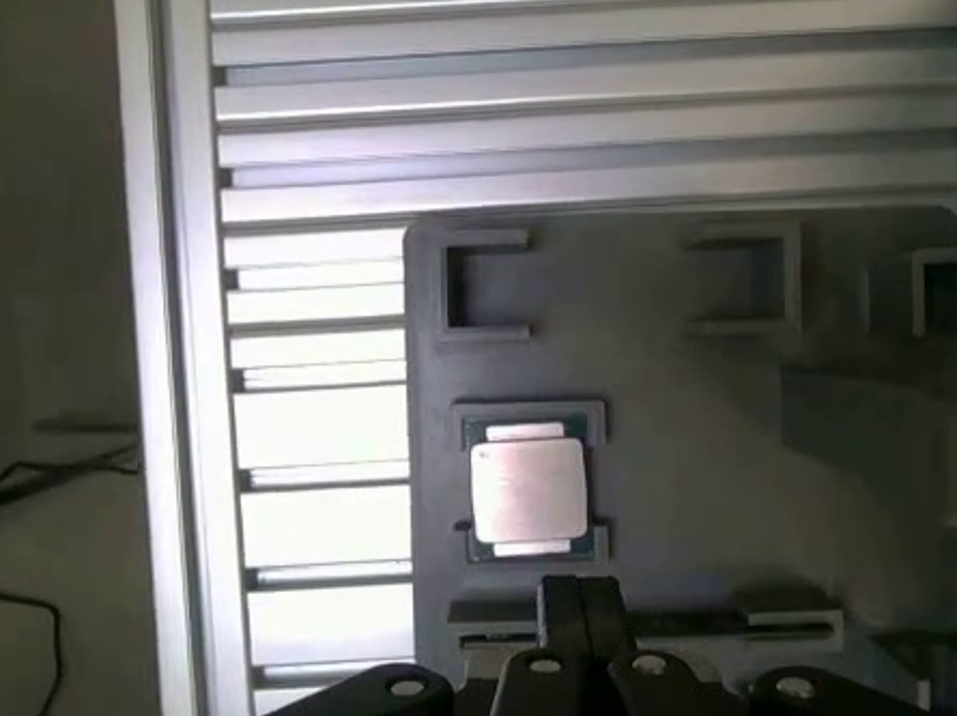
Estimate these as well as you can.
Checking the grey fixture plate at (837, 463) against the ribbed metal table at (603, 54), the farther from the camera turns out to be the ribbed metal table.
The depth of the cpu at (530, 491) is 30.3 cm.
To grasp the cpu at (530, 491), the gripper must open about 4.2 cm.
